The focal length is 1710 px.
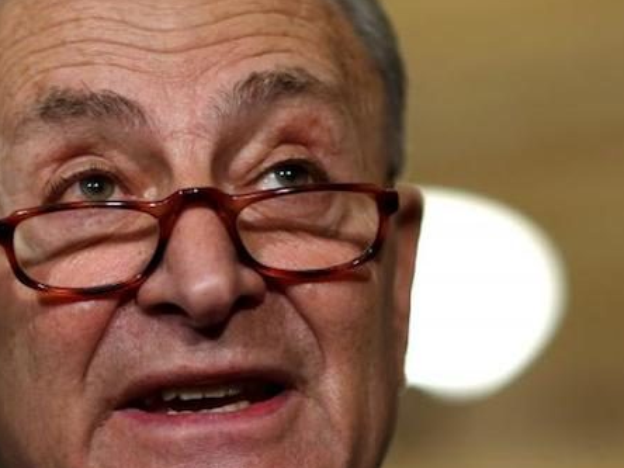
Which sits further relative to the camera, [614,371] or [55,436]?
[614,371]

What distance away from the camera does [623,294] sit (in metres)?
3.01

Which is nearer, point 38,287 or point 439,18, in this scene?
point 38,287

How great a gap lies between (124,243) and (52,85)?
0.62 ft

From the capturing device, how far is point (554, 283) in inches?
120

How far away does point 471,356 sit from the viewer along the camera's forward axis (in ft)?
9.79

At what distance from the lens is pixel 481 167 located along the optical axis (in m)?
3.10

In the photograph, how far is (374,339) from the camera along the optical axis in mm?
1702

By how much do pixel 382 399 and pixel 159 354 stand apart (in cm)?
25

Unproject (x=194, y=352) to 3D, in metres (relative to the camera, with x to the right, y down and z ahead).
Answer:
(-0.11, 0.11, 1.59)

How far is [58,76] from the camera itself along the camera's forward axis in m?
1.70

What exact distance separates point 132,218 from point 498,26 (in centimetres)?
164

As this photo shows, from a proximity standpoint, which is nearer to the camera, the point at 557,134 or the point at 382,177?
the point at 382,177

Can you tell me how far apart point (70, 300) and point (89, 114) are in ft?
0.62

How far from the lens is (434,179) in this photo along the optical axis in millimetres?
3085

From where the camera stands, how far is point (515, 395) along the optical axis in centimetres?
298

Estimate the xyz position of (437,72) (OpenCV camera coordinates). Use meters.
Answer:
(0.23, -0.29, 3.14)

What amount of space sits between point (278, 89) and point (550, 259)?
1.42 metres

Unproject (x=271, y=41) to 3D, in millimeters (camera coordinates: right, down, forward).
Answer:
(-41, -195, 1731)

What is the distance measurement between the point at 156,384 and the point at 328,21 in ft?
1.50

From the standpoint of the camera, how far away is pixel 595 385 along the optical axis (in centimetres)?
298
